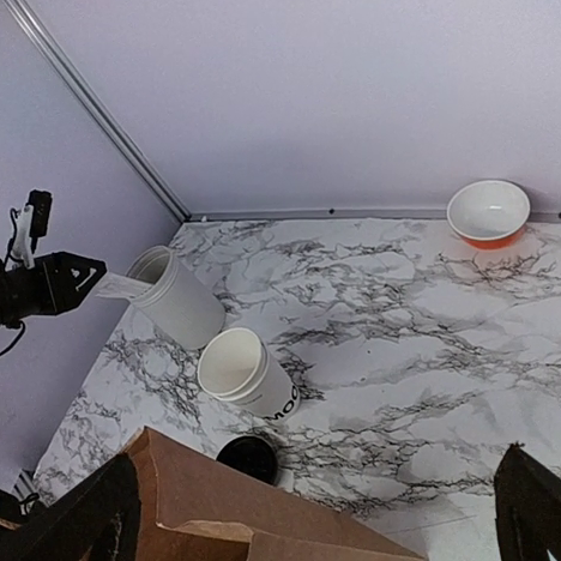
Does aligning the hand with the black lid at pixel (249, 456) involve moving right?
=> no
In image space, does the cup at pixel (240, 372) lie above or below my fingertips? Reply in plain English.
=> The cup at pixel (240, 372) appears above the fingertips in the picture.
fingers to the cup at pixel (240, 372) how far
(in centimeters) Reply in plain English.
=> Straight-line range from the fingertips to the cup at pixel (240, 372): 38.9 cm.
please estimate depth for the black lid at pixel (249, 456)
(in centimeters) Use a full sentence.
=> Measured from the camera, the black lid at pixel (249, 456) is 49.2 cm away.
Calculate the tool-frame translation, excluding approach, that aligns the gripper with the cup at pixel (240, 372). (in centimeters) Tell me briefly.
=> Move 8.5 cm to the left and 22.0 cm down.
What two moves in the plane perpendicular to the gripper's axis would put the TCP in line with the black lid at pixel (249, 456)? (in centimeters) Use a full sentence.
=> It's 8.1 cm to the left and 33.9 cm down in the gripper's frame.
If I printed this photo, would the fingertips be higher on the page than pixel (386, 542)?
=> Yes.
